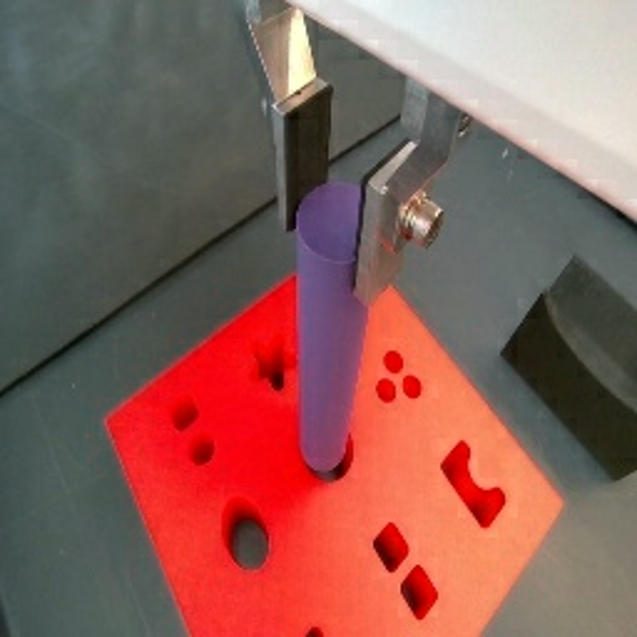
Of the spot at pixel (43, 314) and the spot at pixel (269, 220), the spot at pixel (43, 314) is higher.
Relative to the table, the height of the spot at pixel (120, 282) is 1.8 centimeters.
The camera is 31.4 centimeters above the table.
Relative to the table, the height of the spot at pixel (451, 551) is 5.0 centimeters.
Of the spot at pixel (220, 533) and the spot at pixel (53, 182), the spot at pixel (53, 182) is higher.
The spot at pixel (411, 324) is 5.0 centimeters above the table.
